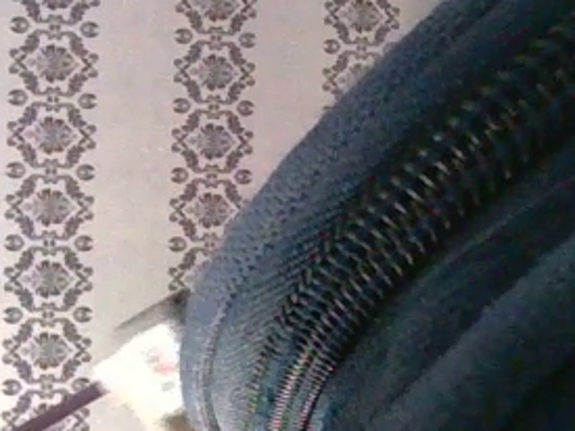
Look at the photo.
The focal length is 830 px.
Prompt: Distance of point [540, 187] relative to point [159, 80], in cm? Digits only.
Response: 66

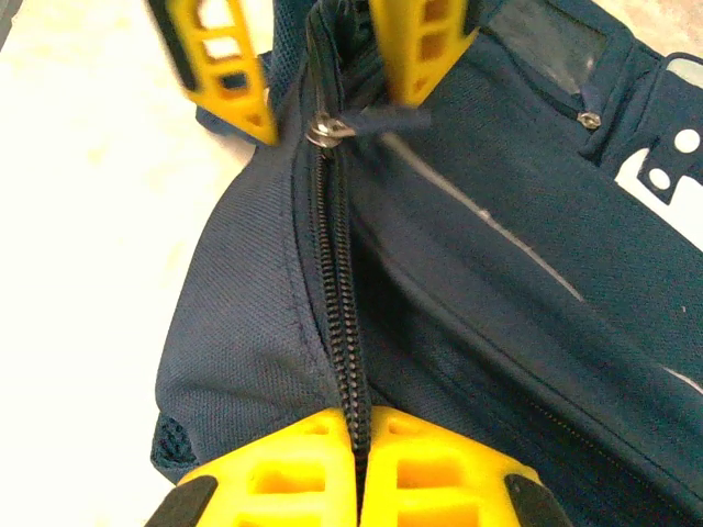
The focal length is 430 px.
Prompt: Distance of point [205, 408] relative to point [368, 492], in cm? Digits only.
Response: 6

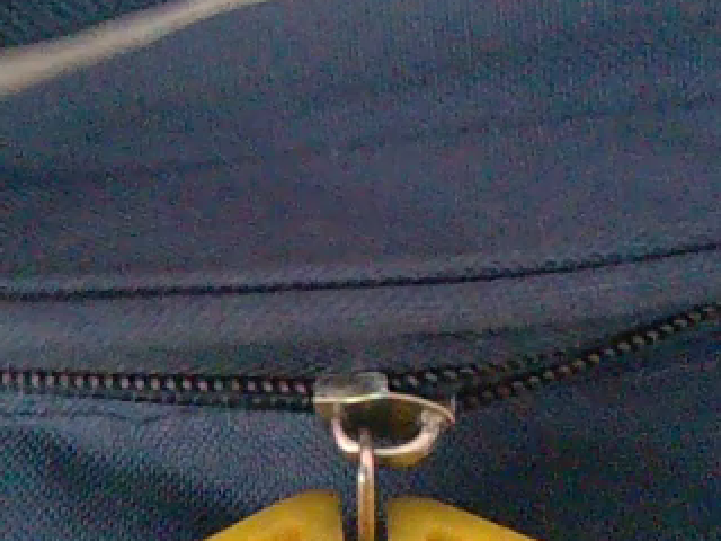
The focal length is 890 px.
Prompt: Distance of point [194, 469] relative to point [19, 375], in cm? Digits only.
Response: 3

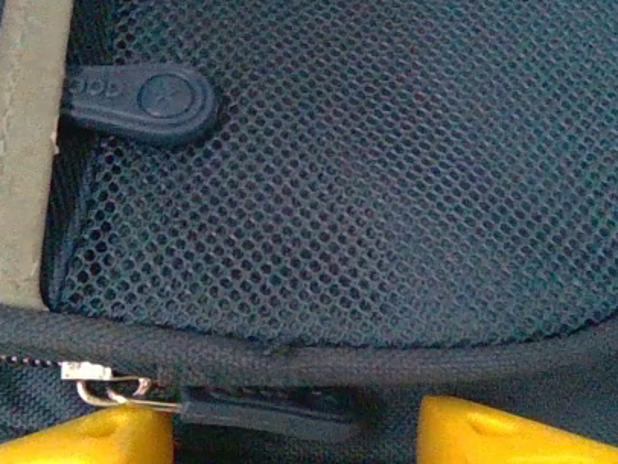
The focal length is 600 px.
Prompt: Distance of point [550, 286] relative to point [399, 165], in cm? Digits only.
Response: 3

